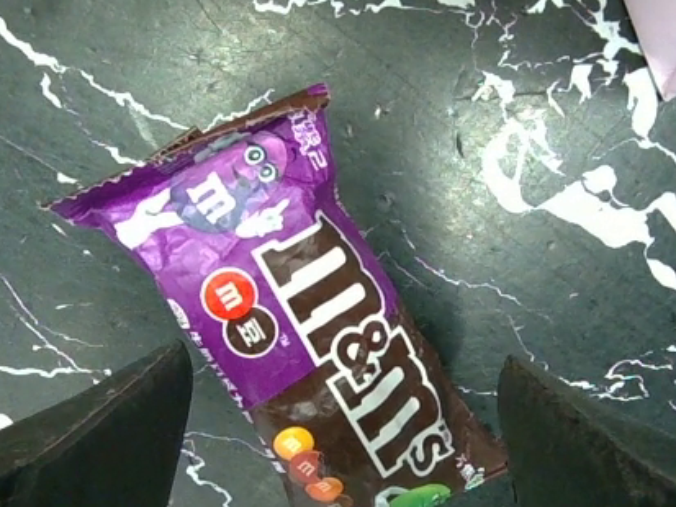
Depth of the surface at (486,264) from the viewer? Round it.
Around 17 cm

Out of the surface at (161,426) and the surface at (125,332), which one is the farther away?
The surface at (125,332)

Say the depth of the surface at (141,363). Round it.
Around 13 cm

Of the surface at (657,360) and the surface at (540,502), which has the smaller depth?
The surface at (540,502)

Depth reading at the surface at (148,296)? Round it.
Around 16 cm

